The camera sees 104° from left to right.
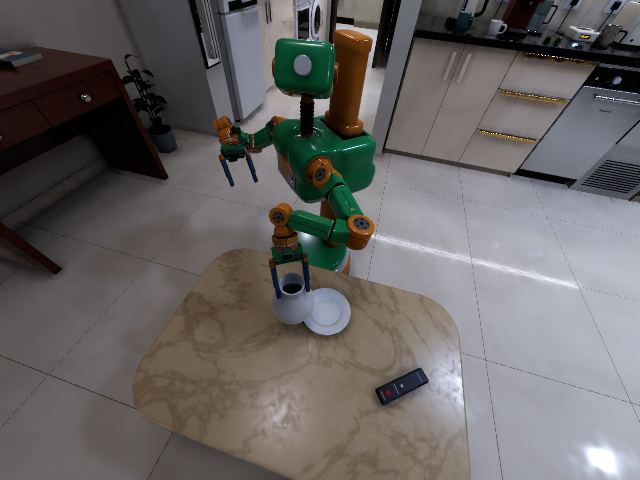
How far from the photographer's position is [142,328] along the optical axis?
3.866 feet

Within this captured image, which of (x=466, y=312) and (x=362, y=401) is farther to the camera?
(x=466, y=312)

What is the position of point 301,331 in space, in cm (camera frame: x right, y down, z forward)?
(-6.4, 31.8, 86.7)

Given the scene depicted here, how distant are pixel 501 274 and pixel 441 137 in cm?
119.8

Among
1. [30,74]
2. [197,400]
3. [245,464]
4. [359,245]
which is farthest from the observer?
[30,74]

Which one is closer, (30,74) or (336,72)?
(336,72)

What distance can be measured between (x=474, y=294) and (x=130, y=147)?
2403 mm

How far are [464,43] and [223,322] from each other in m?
2.102

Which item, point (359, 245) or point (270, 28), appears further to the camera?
point (270, 28)

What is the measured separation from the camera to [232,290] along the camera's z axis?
953mm

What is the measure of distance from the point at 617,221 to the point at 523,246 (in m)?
0.926

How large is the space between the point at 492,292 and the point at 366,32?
21.242 feet

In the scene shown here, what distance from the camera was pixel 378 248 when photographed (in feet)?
5.160

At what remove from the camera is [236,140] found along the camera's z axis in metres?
0.920

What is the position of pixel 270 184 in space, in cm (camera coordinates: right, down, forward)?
(-38.2, -42.9, 192.5)

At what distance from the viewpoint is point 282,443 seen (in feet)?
2.202

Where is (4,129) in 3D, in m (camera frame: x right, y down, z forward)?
(-1.297, -0.454, 1.024)

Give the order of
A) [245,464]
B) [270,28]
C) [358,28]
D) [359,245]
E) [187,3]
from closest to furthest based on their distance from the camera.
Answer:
[359,245], [245,464], [187,3], [270,28], [358,28]

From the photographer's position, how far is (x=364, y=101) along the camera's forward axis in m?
3.068

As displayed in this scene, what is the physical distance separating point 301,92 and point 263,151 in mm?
1689

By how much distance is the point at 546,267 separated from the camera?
1.549 m

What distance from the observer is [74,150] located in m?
1.715

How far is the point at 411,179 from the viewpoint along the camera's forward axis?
81.48 inches
